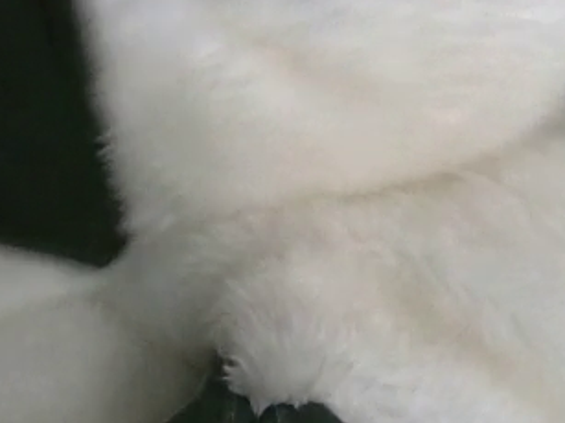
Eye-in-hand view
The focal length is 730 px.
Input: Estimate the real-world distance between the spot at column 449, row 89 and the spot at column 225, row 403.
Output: approx. 6.2 centimeters
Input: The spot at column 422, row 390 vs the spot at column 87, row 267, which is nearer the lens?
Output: the spot at column 422, row 390
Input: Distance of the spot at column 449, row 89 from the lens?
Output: approx. 12.1 centimeters
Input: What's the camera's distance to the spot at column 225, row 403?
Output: approx. 10.3 centimeters
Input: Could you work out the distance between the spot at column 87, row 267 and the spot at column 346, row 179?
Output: approx. 5.1 centimeters
